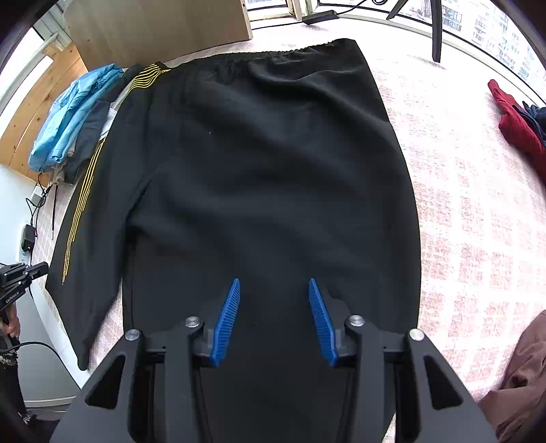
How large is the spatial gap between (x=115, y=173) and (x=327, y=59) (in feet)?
0.923

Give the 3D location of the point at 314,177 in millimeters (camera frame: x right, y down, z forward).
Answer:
(29, -35, 144)

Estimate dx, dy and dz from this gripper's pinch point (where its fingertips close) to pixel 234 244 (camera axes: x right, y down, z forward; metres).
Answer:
(-0.028, -0.024, 0.013)

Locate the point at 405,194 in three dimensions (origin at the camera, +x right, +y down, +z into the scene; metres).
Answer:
(0.089, -0.022, 0.121)

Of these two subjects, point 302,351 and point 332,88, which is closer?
point 302,351

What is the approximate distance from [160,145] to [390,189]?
0.226m

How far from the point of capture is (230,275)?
13.7 cm

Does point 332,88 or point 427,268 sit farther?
point 332,88

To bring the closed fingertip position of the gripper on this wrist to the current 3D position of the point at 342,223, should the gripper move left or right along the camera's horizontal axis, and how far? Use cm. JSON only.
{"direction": "right", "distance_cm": 4.4}

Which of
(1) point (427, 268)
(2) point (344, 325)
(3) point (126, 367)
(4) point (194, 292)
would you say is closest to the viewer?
(3) point (126, 367)

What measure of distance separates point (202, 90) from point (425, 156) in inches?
9.65

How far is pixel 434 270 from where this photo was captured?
0.367ft

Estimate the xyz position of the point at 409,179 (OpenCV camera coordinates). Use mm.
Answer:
(95, -33, 122)

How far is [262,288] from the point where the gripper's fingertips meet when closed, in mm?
9

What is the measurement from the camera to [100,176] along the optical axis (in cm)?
20.4

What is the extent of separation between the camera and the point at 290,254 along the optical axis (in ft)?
0.434

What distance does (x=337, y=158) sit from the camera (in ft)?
0.468

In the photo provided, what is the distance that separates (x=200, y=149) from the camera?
7.04 inches

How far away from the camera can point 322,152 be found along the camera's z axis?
0.480ft

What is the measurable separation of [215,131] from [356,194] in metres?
0.138

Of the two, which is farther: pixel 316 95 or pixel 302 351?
pixel 316 95

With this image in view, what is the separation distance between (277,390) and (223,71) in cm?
33.1

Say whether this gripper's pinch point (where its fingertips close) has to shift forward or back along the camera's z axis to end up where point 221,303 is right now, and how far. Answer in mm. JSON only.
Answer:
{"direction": "back", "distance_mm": 39}

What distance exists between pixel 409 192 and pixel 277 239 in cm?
9.7

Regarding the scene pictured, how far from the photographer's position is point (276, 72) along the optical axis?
0.599 ft

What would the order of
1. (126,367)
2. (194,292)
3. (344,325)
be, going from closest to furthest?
(126,367)
(344,325)
(194,292)

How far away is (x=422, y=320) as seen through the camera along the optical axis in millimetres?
104
